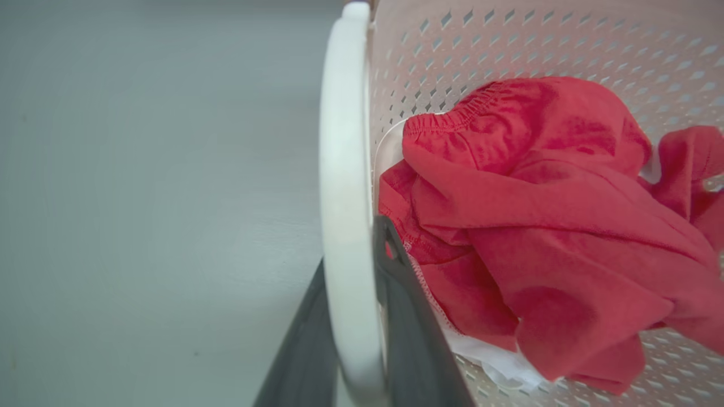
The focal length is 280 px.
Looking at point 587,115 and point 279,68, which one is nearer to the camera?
point 587,115

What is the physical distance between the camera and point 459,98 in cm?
19.9

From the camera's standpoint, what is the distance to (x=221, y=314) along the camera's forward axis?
211 millimetres

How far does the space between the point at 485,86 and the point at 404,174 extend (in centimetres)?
8.5

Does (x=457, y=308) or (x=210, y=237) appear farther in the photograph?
(x=210, y=237)

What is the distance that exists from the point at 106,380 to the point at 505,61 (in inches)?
14.39

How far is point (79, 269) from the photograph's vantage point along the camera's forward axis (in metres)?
0.199

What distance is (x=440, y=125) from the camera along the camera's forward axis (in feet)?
0.598

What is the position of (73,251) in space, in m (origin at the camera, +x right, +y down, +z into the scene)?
(-0.222, 0.027, 0.199)

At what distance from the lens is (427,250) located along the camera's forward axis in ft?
0.571

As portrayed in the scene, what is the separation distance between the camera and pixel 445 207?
15.8 cm

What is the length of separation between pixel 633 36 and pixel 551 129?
8.6 centimetres

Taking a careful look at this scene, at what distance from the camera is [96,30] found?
213 mm

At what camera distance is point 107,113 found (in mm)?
211

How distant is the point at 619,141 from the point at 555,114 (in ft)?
0.153

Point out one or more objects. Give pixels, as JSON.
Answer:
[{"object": "handle", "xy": [345, 169]}]

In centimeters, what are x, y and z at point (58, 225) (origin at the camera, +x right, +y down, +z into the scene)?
(-23.6, 0.7, 19.9)
